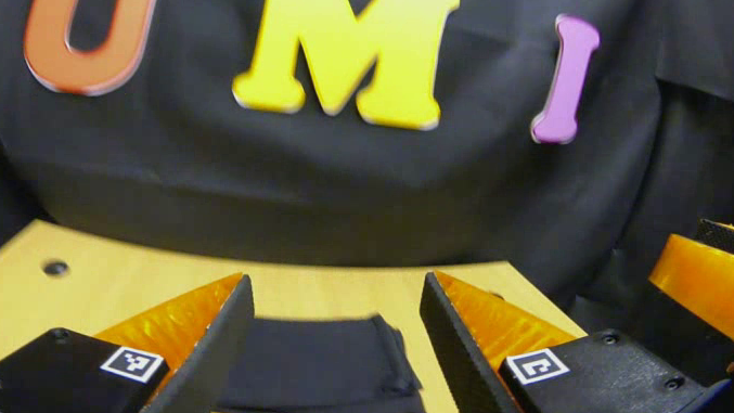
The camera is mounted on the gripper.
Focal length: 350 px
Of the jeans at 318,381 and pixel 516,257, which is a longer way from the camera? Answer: Pixel 516,257.
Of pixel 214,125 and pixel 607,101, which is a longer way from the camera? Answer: Pixel 607,101.
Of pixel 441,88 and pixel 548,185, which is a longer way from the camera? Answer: Pixel 548,185.
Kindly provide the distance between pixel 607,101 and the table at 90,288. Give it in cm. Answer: 114 cm.
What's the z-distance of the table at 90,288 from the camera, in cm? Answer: 45 cm.
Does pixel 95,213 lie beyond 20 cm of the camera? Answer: Yes.
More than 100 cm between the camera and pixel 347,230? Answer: No.
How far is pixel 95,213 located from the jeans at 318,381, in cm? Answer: 51 cm.
